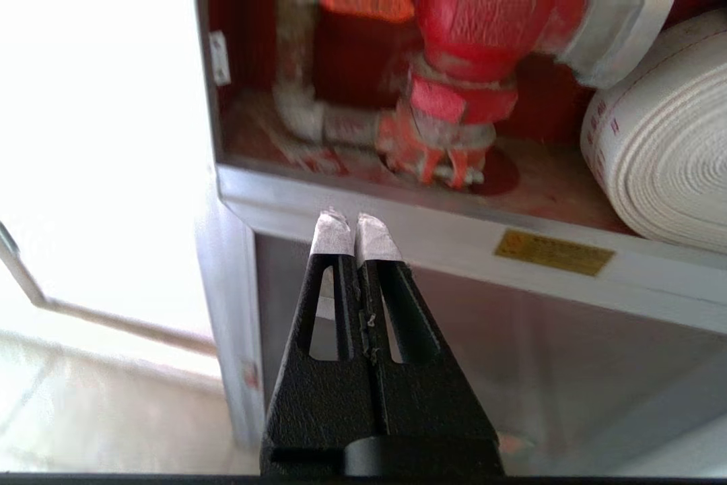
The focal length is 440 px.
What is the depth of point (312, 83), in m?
0.419
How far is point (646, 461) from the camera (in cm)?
57.5
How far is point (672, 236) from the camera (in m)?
0.372
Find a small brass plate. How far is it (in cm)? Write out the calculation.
Location: (552, 252)
Edge pixels: (500, 242), (606, 264)
Span in the image = sqrt((606 - 500)^2 + (264 - 242)^2) = 108 px
Actual span: about 9.1 cm
Depth = focal length * actual span / span in the image = 440 * 9.1 / 108 = 37.1 cm
